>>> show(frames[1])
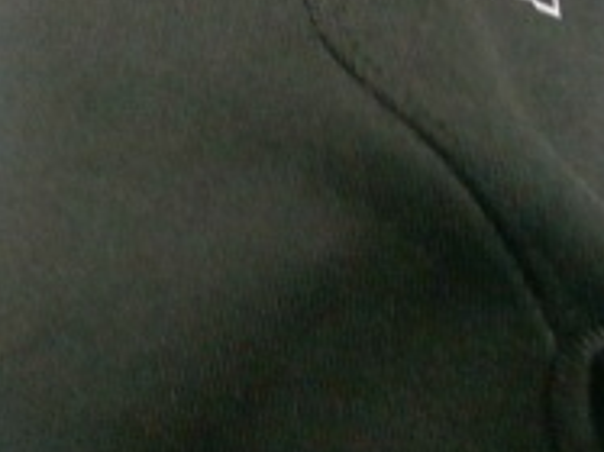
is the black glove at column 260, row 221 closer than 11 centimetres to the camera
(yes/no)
Yes

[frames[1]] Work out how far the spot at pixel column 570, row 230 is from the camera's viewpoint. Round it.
7 centimetres

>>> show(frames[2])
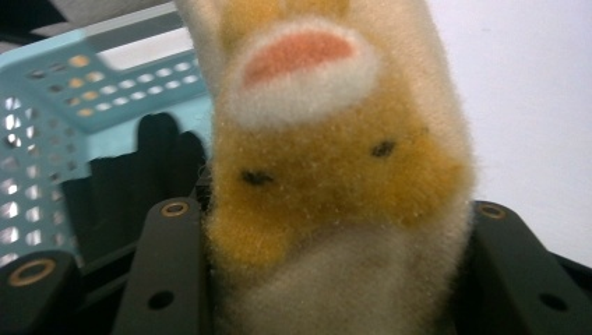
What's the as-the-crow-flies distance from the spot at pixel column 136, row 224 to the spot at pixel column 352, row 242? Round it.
17 centimetres

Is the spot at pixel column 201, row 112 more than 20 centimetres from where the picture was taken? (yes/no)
Yes

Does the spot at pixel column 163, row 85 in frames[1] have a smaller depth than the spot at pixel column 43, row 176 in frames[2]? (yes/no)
Yes

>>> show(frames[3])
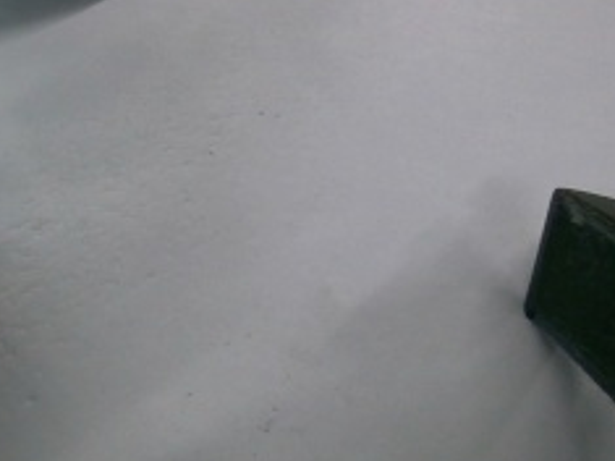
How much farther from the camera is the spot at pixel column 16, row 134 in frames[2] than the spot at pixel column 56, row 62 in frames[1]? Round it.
12 centimetres

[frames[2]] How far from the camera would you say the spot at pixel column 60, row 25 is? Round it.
28 centimetres

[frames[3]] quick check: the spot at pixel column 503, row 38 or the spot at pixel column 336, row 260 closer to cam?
The spot at pixel column 336, row 260

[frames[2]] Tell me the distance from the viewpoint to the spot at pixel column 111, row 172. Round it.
21 centimetres

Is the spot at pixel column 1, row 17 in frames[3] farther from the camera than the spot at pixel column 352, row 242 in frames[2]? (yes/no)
Yes

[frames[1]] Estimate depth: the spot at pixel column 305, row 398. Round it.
7 centimetres

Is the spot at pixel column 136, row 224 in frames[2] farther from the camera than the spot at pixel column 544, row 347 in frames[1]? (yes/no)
Yes

